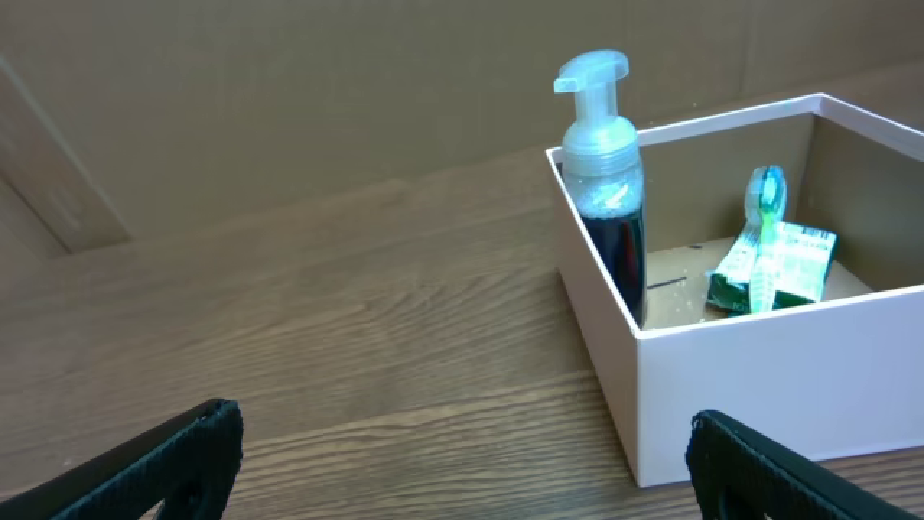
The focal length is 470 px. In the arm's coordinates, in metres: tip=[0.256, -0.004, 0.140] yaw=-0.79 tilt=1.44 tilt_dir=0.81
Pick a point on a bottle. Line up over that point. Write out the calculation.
Bottle: at (601, 165)
Where the gripper would land: below the image
Error right in the image ≈ 0.070 m
Error up in the image ≈ 0.181 m
Image right, in the arm's axes = (cos(yaw), sin(yaw)) = (cos(-0.79), sin(-0.79)) = (0.704, -0.710)
Image up, in the arm's axes = (-sin(yaw), cos(yaw)) = (0.710, 0.704)
Move = error right × image right + error up × image up = 0.070 × (0.704, -0.710) + 0.181 × (0.710, 0.704) = (0.178, 0.078) m
New position = tip + move = (0.256, -0.004) + (0.178, 0.078) = (0.434, 0.074) m
Length of the move = √(0.178² + 0.078²) = 0.194 m
Lined up before the move (within 0.02 m)? 0.194 ≥ 0.02, so no
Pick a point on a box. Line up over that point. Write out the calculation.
Box: at (810, 369)
Where the gripper would land: below the image
Error right in the image ≈ 0.122 m
Error up in the image ≈ 0.066 m
Image right, in the arm's axes = (cos(yaw), sin(yaw)) = (cos(-0.79), sin(-0.79)) = (0.704, -0.710)
Image up, in the arm's axes = (-sin(yaw), cos(yaw)) = (0.710, 0.704)
Move = error right × image right + error up × image up = 0.122 × (0.704, -0.710) + 0.066 × (0.710, 0.704) = (0.133, -0.040) m
New position = tip + move = (0.256, -0.004) + (0.133, -0.040) = (0.389, -0.044) m
Length of the move = √(0.133² + (-0.040)²) = 0.139 m
Lined up before the move (within 0.02 m)? 0.139 ≥ 0.02, so no
